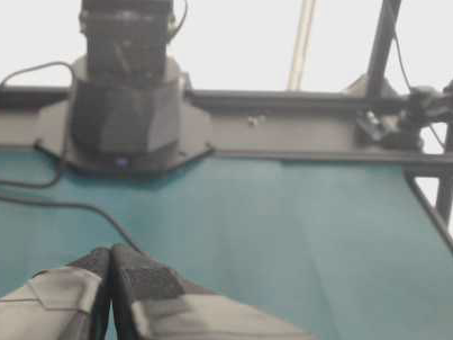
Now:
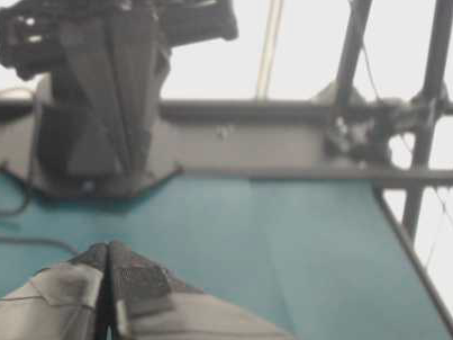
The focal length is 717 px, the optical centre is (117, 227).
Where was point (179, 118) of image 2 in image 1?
[210, 105]
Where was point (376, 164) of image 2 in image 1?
[407, 152]
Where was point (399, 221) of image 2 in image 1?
[433, 205]
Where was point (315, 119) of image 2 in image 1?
[346, 110]
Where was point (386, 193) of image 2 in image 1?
[418, 178]
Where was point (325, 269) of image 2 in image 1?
[358, 243]
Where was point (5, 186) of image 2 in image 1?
[39, 161]
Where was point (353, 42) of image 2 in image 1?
[385, 32]
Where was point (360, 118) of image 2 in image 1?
[391, 110]
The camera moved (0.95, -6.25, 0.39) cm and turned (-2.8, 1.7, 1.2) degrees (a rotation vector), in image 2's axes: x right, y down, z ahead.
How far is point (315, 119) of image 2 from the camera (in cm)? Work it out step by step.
Same point in image 1: (346, 110)
Lens distortion: small
With the camera's turn undone = (346, 110) rotated by (2.8, -1.7, -1.2) degrees = (322, 70)
Parallax in y = 70 − 119 = -49 px
Pixels from centre = 70 − 227 = -157 px
Depth = (focal length × move down − pixels from centre × move ahead) ÷ parallax = (717 × (-6.25) − (-157) × 0.39) ÷ (-49) = (-4481.25 − (-61.23)) ÷ (-49) = -4420.02 ÷ (-49) = 90.2 cm
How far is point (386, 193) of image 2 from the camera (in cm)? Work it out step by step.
Same point in image 1: (418, 178)
Lens distortion: small
With the camera's turn undone = (418, 178) rotated by (2.8, -1.7, -1.2) degrees = (393, 137)
Parallax in y = 137 − 193 = -56 px
Pixels from centre = 137 − 227 = -90 px
Depth = (focal length × move down − pixels from centre × move ahead) ÷ parallax = (717 × (-6.25) − (-90) × 0.39) ÷ (-56) = (-4481.25 − (-35.1)) ÷ (-56) = -4446.15 ÷ (-56) = 79.4 cm
